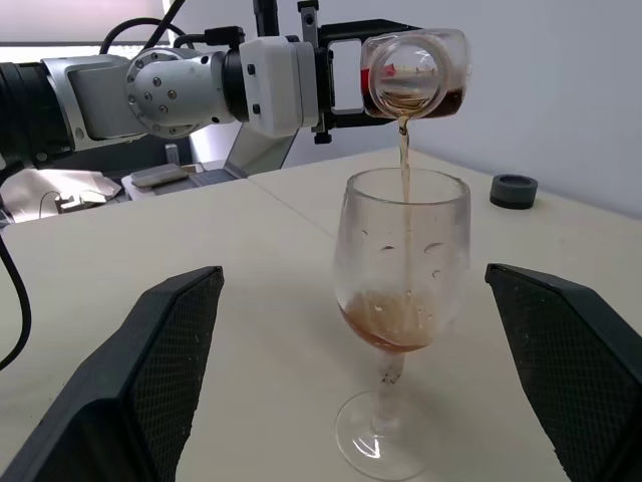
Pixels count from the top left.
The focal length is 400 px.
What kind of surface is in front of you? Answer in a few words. A pale, smooth tabletop
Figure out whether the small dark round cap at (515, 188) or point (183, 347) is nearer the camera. point (183, 347)
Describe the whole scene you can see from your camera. A robot arm reaches in from the left and tips a clear container so that brown liquid streams into a stemmed glass. The glass stands on a pale table between two dark gripper fingers, with a small black round object behind it. A plain light wall and some blurry equipment are in the background.
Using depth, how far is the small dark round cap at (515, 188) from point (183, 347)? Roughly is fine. 59cm
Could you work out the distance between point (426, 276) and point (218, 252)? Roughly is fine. 35cm
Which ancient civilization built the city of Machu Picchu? The Inca built Machu Picchu in the 15th century.
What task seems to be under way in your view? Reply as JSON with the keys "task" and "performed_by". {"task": "pouring a brown liquid into a stemmed glass", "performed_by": "another robot arm"}
